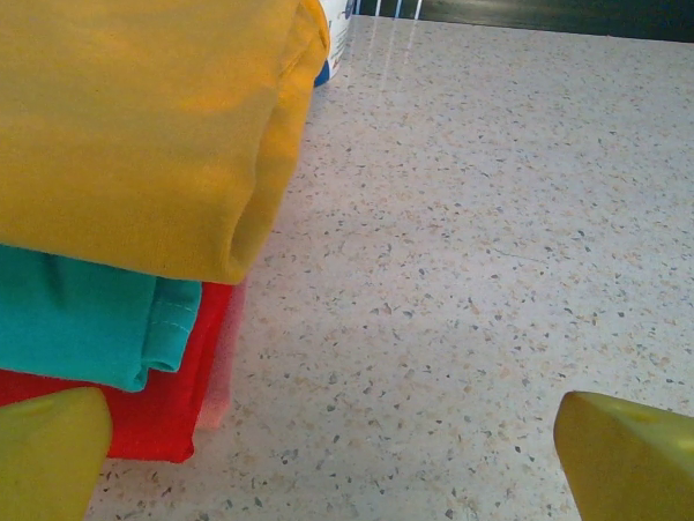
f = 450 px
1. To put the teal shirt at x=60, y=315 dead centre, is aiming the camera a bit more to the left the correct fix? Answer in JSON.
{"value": "yes"}
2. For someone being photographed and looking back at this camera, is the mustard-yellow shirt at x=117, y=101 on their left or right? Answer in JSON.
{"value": "right"}
